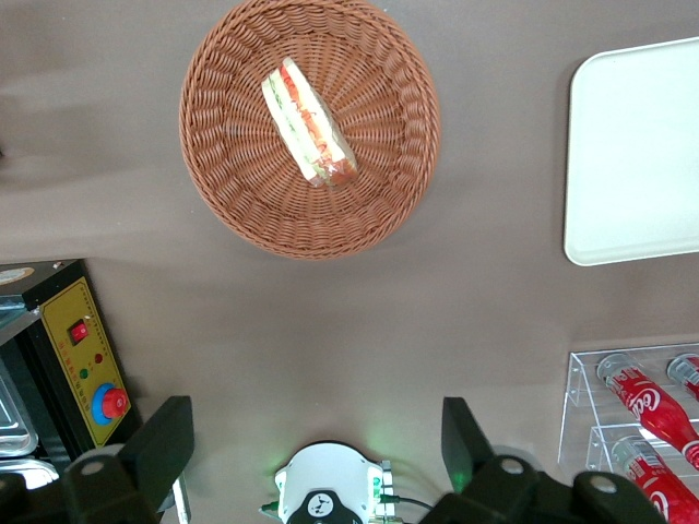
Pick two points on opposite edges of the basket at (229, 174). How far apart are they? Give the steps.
True size ~ 29.3 cm
Edge pixels: (179, 129), (439, 129)
Apparent size = 439 - 179 = 260 px
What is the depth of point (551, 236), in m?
0.57
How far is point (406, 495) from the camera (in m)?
0.77
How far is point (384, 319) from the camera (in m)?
0.63
